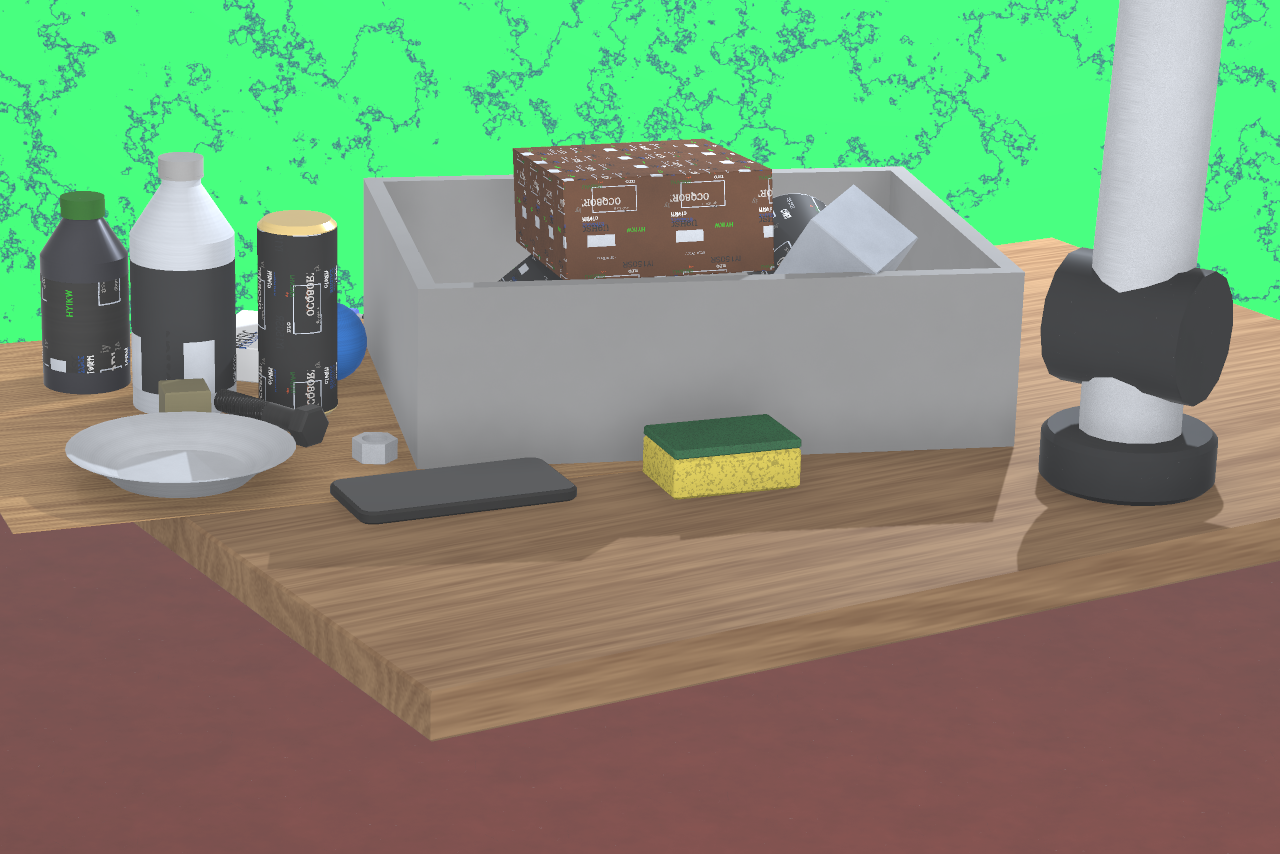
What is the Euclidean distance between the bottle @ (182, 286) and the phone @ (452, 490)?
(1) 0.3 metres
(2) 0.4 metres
1
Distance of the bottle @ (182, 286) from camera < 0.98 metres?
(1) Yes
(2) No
2
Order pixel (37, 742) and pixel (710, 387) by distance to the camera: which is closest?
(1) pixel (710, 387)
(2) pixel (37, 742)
1
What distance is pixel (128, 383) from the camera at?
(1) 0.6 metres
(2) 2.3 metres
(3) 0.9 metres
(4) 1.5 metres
2
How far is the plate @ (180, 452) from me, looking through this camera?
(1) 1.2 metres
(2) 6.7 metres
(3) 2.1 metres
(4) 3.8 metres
3
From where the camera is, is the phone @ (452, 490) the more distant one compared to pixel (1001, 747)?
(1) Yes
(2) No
2
